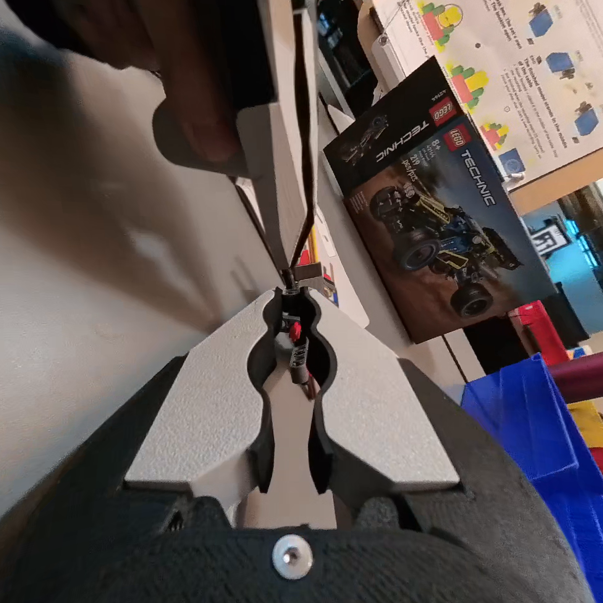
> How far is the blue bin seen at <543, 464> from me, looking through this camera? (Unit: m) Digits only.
0.249
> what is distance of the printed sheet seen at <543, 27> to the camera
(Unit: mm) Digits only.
443
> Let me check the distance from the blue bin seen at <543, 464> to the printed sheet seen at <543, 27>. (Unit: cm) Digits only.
50.4
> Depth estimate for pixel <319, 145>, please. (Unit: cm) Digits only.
43.2
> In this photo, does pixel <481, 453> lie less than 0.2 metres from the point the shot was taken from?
yes
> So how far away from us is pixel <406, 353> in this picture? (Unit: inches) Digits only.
14.4
